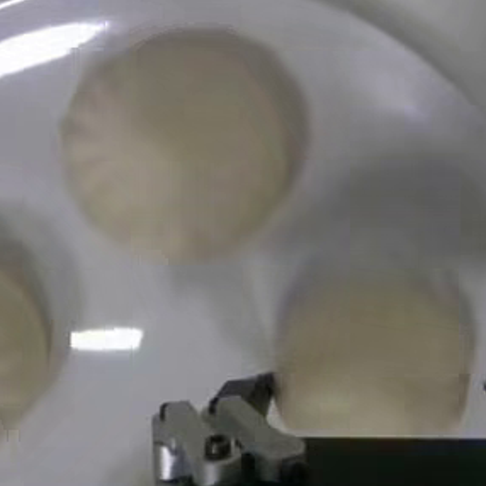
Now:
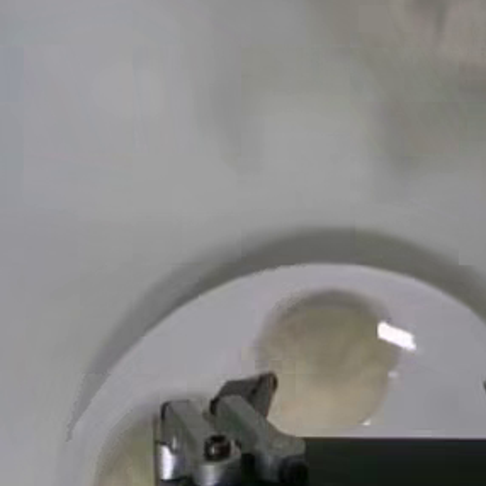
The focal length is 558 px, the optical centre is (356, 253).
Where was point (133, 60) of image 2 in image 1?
out of view
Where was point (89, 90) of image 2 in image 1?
out of view
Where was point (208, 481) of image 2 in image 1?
on the gripper
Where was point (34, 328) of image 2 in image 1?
out of view
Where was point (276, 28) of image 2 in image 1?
out of view
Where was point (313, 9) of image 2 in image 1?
out of view
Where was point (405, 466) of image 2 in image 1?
on the gripper
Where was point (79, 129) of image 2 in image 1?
out of view
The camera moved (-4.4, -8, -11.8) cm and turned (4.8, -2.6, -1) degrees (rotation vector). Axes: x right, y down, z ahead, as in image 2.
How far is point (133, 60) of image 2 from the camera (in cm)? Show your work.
Same point in image 1: out of view, so can't triangulate
Depth ≈ 34.2 cm
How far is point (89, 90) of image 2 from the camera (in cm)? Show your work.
Same point in image 1: out of view, so can't triangulate
Depth ≈ 33.8 cm
